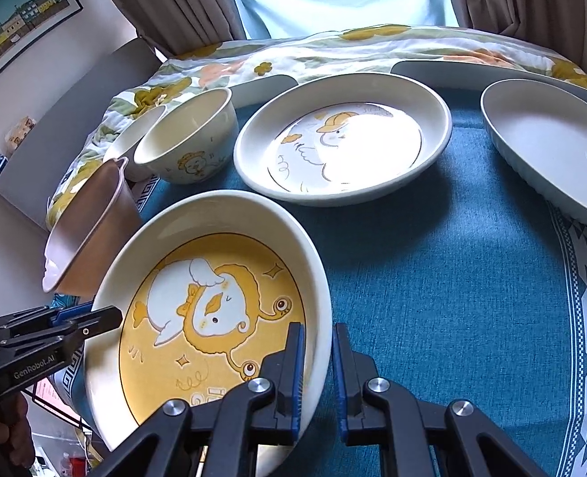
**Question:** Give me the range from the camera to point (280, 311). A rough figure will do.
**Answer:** About 15 cm.

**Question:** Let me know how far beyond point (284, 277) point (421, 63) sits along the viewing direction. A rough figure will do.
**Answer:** About 5 cm.

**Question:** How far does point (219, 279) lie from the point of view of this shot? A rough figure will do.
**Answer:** About 18 cm.

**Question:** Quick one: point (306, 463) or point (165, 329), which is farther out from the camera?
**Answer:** Point (165, 329).

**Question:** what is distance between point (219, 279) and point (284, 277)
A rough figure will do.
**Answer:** About 5 cm.

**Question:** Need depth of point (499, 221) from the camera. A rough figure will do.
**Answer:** About 14 cm.

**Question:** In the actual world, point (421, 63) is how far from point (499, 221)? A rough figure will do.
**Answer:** About 18 cm.

